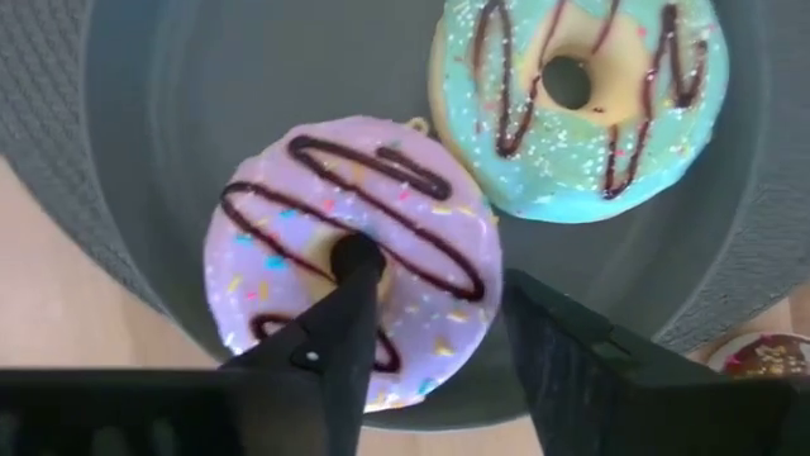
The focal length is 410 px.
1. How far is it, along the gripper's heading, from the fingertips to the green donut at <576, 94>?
3.9 cm
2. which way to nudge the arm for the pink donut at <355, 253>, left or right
left
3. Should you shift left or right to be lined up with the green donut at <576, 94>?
right
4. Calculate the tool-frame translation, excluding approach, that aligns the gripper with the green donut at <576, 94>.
4.3 cm to the right, then 5.0 cm up
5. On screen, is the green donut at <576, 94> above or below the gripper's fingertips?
above
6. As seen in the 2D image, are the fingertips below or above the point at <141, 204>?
below
